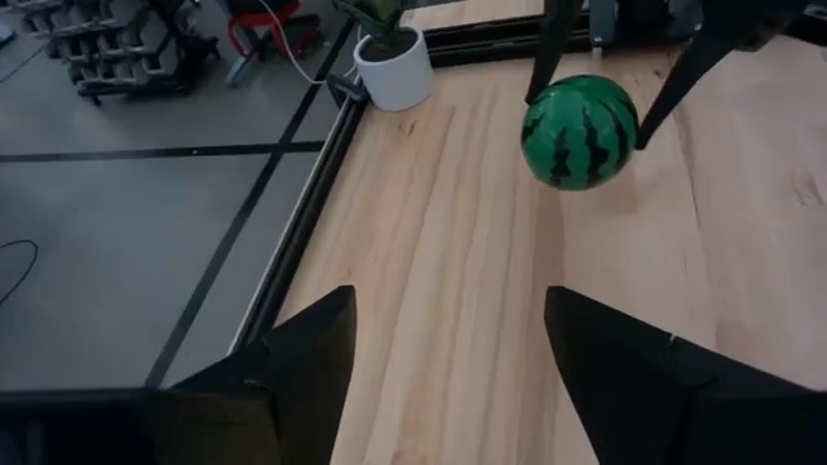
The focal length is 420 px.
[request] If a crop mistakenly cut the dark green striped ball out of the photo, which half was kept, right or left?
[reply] left
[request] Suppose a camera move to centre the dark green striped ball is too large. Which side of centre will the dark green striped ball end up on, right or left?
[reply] left
